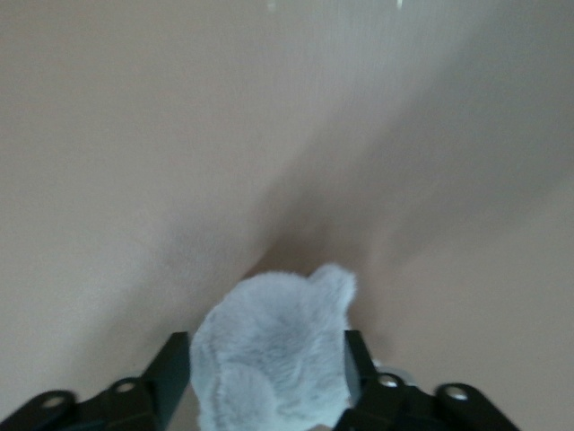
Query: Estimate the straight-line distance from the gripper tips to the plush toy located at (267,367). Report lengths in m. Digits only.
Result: 0.011
